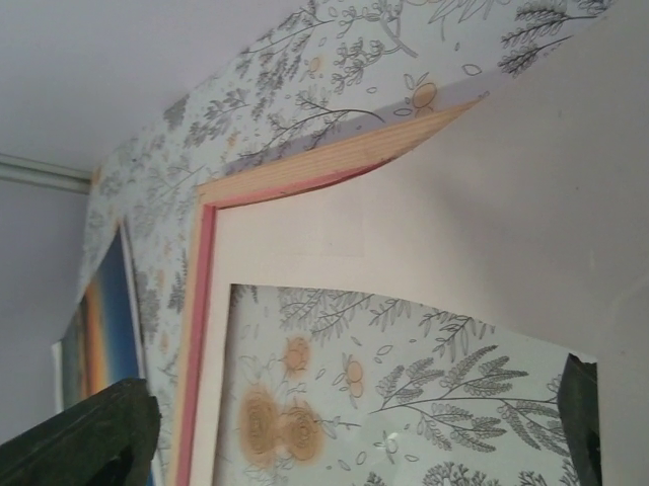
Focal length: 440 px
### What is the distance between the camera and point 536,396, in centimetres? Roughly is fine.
Somewhere near 14 centimeters.

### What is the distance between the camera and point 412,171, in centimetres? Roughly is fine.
Somewhere near 18 centimeters.

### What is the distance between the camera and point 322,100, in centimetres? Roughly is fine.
Somewhere near 25 centimeters.

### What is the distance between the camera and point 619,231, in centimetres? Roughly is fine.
Somewhere near 13 centimeters.

